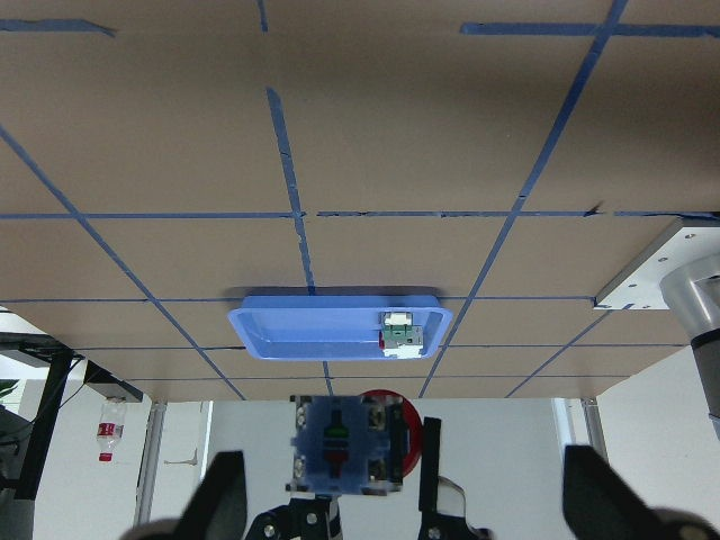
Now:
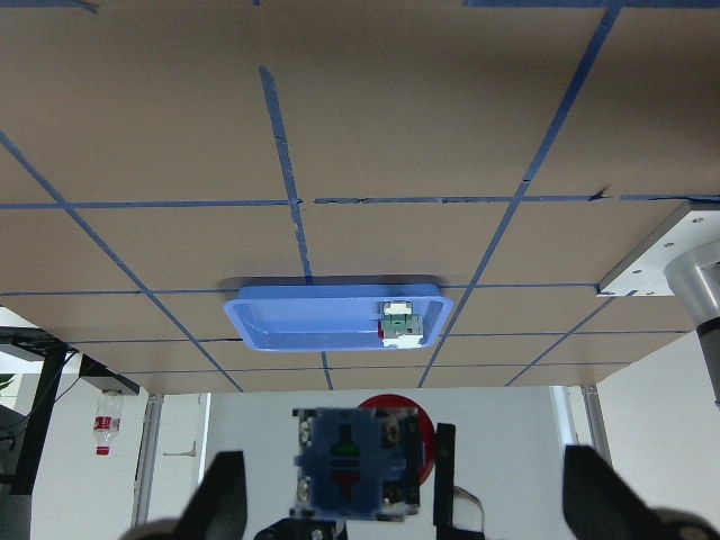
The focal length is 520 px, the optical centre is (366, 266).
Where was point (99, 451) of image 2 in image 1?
[102, 458]
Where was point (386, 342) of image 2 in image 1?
[387, 352]
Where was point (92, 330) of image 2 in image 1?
[99, 336]
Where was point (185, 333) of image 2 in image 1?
[189, 341]
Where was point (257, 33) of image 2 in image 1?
[264, 56]
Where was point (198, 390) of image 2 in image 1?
[201, 398]
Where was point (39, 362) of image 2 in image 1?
[45, 368]
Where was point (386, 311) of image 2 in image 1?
[387, 321]
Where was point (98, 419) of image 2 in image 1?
[101, 425]
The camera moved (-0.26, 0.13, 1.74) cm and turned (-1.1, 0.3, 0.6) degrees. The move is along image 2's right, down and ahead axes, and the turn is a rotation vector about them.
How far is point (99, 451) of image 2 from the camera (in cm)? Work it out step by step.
Match in image 1: (102, 458)
Lens distortion: small
With the camera's turn undone = (102, 458) rotated by (1.1, -0.3, -0.6) degrees = (102, 450)
Disparity in x = 102 − 99 = 3 px, too small to triangulate
Depth ≈ 136.0 cm
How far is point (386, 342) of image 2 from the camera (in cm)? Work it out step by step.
Match in image 1: (387, 352)
Lens distortion: small
With the camera's turn undone = (387, 352) rotated by (1.1, -0.3, -0.6) degrees = (385, 342)
Disparity in x = 385 − 386 = -1 px, too small to triangulate
Depth ≈ 89.0 cm
